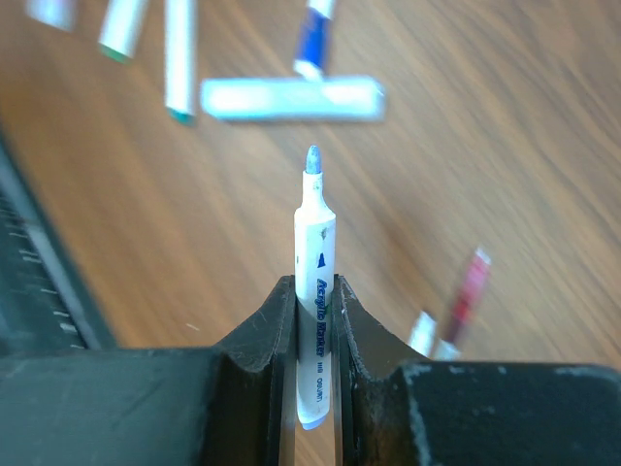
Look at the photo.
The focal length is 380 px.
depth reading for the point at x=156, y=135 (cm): 29
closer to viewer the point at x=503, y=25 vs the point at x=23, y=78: point at x=503, y=25
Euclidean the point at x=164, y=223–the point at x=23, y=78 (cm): 18
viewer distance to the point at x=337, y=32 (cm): 25
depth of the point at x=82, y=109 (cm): 30
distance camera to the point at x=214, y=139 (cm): 28
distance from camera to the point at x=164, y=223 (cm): 29
